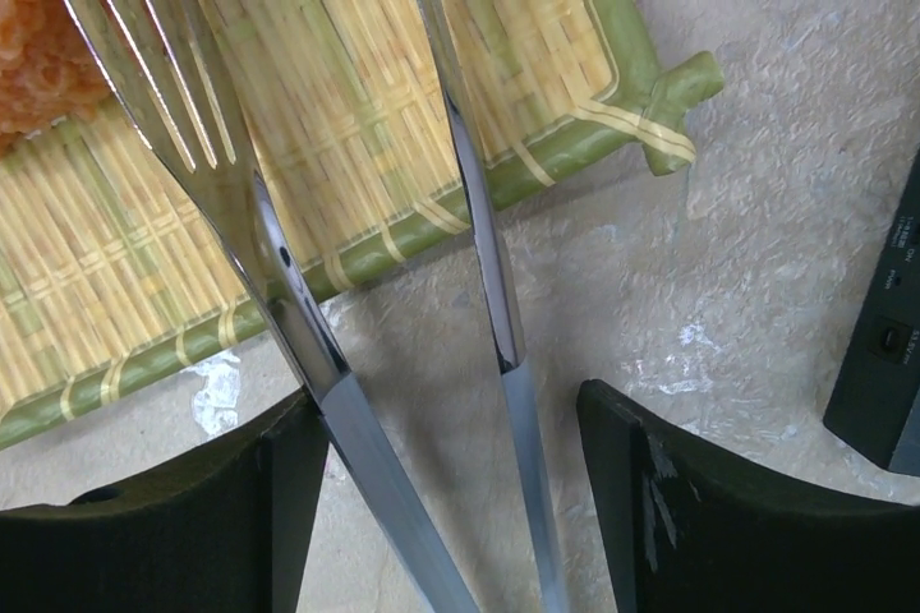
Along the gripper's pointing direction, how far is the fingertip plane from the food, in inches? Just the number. 1.0
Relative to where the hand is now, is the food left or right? left
